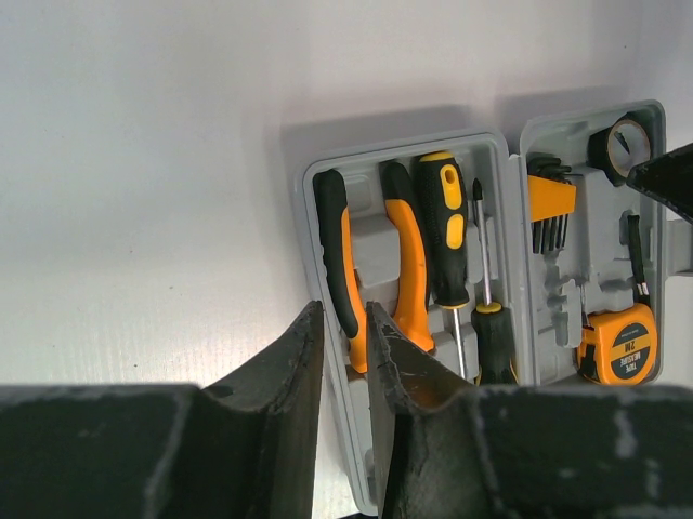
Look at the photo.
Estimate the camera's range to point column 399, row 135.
Its depth is about 22.8cm.
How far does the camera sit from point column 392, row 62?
Approximately 22.0cm.
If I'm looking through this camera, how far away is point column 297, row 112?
Estimated at 20.6cm.
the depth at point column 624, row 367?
Its depth is about 28.8cm.
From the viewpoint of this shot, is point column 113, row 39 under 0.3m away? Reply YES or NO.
YES
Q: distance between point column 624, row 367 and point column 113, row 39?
roughly 35.2cm
